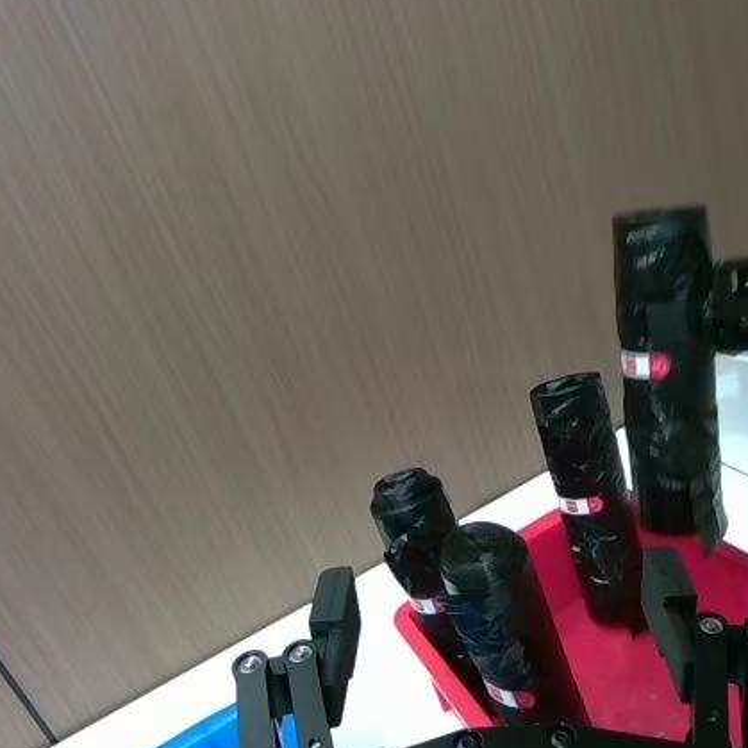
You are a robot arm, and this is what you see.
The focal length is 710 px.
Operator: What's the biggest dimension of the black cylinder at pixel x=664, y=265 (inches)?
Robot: 5.7 inches
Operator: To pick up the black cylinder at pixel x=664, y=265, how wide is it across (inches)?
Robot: 1.5 inches
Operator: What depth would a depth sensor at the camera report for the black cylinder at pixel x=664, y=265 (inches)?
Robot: 11.8 inches
